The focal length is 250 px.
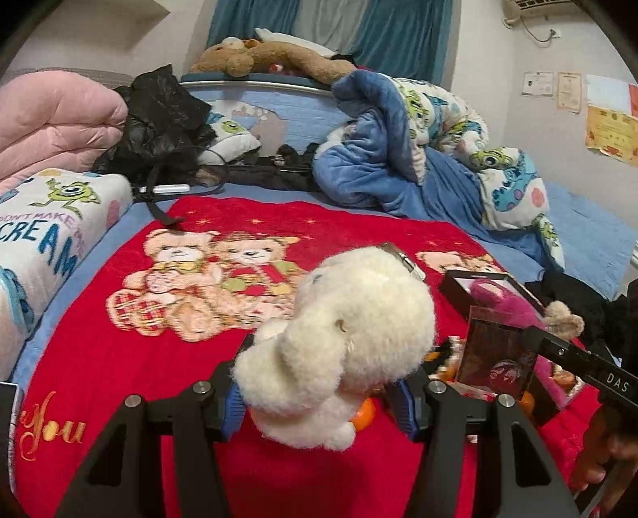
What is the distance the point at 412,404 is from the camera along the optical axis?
0.215ft

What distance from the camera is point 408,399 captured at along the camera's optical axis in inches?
2.65

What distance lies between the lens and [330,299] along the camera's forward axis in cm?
7.4

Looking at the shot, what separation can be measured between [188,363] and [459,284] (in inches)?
15.61

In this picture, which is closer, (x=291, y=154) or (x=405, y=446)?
(x=405, y=446)

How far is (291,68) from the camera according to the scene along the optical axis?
0.980 m

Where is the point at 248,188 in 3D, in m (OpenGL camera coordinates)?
(-0.255, 0.260, -0.854)

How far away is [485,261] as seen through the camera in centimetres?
58.1

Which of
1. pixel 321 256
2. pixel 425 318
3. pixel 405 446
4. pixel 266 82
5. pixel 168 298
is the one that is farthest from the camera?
pixel 266 82

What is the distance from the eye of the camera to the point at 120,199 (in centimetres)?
44.0

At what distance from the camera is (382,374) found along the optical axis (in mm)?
67

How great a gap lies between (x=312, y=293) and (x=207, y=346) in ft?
0.625

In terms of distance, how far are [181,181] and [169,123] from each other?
0.225 m

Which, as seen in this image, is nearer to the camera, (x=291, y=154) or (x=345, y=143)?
(x=345, y=143)

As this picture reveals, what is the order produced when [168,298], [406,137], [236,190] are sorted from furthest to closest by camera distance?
1. [236,190]
2. [406,137]
3. [168,298]

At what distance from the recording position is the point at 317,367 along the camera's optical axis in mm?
63

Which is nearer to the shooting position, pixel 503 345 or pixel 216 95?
pixel 503 345

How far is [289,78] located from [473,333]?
4.202ft

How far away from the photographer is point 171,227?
0.433m

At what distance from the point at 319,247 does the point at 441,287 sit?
0.807 feet

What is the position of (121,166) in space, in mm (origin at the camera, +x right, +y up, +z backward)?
(-617, 302, -558)

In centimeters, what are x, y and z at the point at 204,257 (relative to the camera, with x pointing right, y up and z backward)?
(-18.3, 0.4, -36.8)

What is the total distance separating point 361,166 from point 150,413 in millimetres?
854
